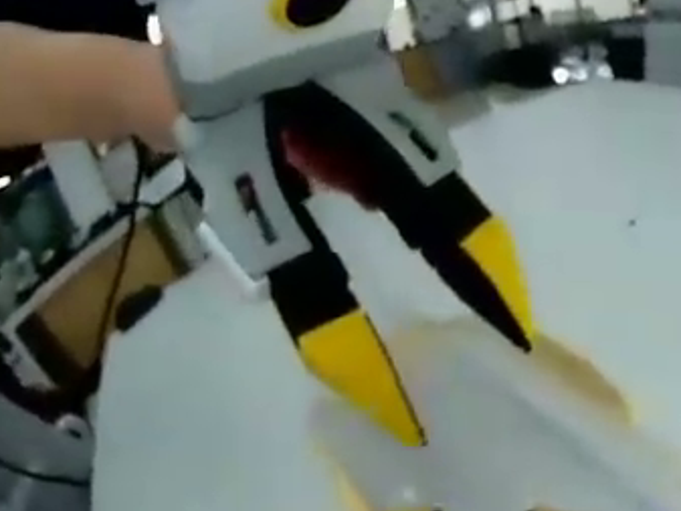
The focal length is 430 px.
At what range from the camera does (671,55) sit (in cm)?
69.3

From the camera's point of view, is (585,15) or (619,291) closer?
(619,291)

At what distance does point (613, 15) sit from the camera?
11.891 feet

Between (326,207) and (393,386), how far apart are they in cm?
56.5

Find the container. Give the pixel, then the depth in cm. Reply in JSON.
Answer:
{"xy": [520, 451], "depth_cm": 20.2}

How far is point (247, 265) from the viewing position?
127 millimetres

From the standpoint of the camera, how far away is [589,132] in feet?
1.863

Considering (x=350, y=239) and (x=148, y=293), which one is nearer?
(x=350, y=239)

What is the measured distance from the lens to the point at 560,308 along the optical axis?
28.1 cm

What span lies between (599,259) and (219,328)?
15.95 inches

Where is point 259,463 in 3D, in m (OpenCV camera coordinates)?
(-0.067, 0.144, 0.283)

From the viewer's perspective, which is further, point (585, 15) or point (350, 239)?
point (585, 15)

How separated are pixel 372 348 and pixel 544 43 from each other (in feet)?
17.190

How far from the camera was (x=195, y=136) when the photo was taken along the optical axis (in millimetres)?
136

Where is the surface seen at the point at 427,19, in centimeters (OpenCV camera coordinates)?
(90.2, -320.6, 509.9)

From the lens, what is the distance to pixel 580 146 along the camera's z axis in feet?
1.733

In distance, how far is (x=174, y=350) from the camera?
494mm

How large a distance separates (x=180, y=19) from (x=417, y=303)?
0.303m
